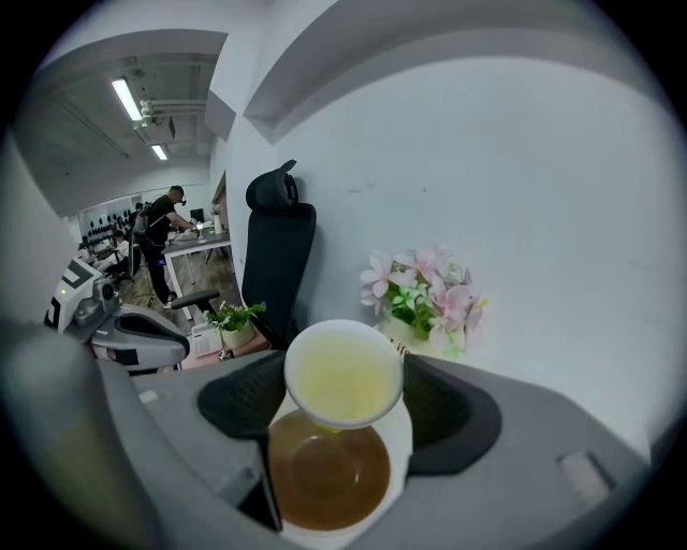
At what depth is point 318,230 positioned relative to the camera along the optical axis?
51.6 centimetres

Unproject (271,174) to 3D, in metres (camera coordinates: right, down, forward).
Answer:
(-0.256, -0.346, 0.477)

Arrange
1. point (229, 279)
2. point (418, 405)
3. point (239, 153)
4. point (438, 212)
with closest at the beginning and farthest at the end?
point (418, 405)
point (438, 212)
point (239, 153)
point (229, 279)

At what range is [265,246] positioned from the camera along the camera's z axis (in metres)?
0.576

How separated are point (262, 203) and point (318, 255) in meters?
0.302

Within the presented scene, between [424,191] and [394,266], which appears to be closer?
[394,266]

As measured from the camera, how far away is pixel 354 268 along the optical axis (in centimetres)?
43.7

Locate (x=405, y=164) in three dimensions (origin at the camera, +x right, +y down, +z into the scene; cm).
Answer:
(11.7, -21.6, 27.2)

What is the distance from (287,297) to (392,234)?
14.02 inches

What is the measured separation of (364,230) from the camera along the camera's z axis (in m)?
0.384

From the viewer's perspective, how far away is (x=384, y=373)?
0.275 feet

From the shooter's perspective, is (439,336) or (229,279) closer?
(439,336)

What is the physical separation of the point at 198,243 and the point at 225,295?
79.8 cm

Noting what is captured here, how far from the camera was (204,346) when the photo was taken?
0.474 metres

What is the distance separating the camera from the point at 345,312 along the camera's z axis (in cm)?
51.1

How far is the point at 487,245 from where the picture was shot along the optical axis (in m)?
0.210

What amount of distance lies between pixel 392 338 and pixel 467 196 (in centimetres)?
26.7

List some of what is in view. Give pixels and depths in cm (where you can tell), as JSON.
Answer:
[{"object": "yellow cup", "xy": [340, 373], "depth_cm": 8.4}, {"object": "person", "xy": [161, 231]}, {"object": "brown saucer", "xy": [327, 472]}]
